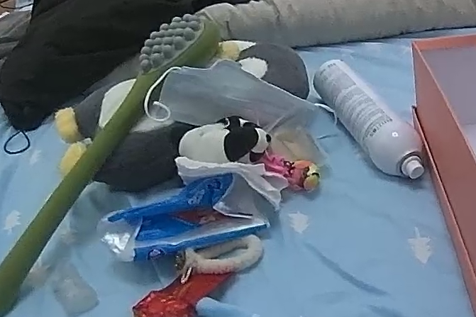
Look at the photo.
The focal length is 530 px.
### Suppose the arm on whichever side of the frame is closer handles the grey penguin plush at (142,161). Is that the left-side arm?
Yes

### Bucketing x into two bins where bin 0 is the right half, which does the grey penguin plush fall in, column 1 or column 0?
Column 1

